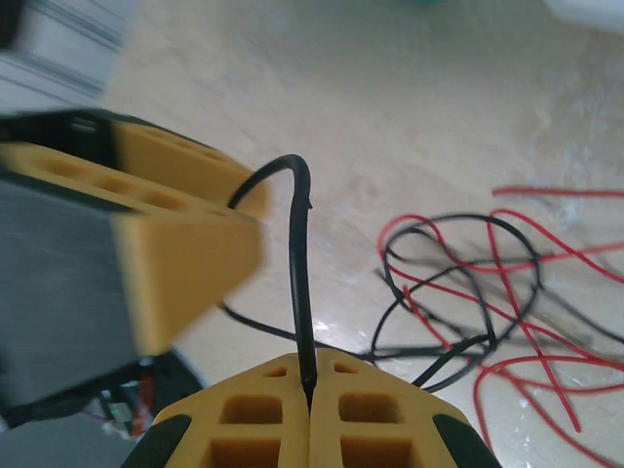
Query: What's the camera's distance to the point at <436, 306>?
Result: ~29.4 centimetres
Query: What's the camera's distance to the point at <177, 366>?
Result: ~41.1 centimetres
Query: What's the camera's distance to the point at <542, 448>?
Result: ~25.6 centimetres
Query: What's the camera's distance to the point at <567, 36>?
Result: ~26.3 centimetres
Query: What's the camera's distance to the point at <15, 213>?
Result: ~7.5 centimetres
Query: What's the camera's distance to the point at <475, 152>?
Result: ~28.7 centimetres
